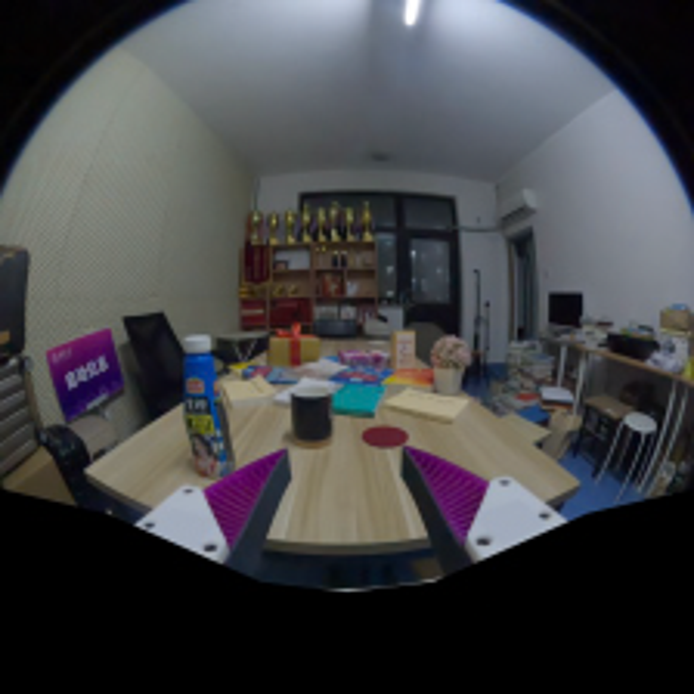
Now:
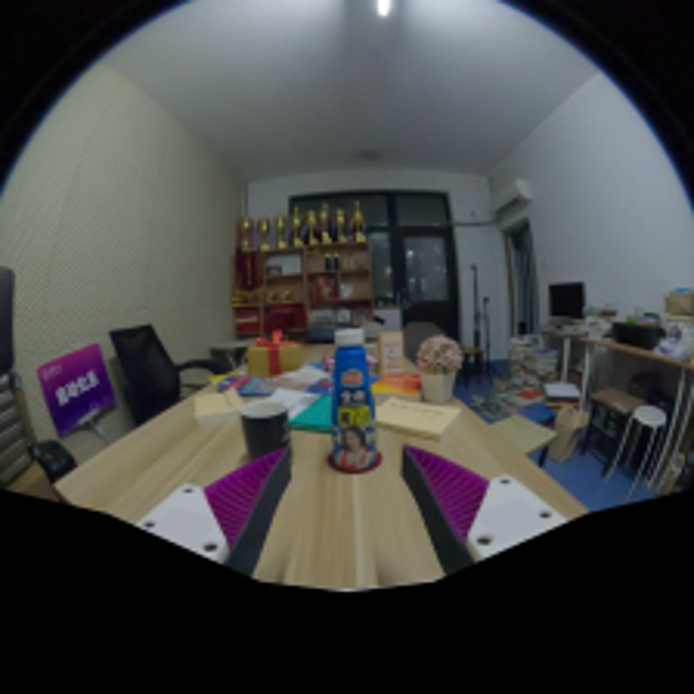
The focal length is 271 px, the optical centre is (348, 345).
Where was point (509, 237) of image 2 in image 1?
[513, 244]
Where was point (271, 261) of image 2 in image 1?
[279, 256]
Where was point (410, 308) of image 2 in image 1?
[412, 308]
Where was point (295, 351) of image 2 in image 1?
[315, 344]
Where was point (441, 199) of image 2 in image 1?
[448, 204]
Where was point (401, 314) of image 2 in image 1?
[403, 314]
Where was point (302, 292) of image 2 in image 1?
[308, 287]
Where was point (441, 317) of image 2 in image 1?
[442, 318]
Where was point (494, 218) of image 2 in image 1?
[499, 225]
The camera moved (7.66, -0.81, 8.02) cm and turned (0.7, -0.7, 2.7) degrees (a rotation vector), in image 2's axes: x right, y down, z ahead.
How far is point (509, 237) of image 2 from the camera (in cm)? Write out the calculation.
In image 1: (513, 244)
Lens distortion: too large to triangulate
Depth ~ 317.7 cm
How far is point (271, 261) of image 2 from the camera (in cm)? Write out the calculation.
In image 1: (279, 256)
Lens distortion: small
With the camera's turn undone = (279, 256) rotated by (-0.7, 0.7, -2.7) degrees = (279, 263)
Disparity in x = 279 - 271 = 8 px, too small to triangulate
Depth ~ 325.9 cm
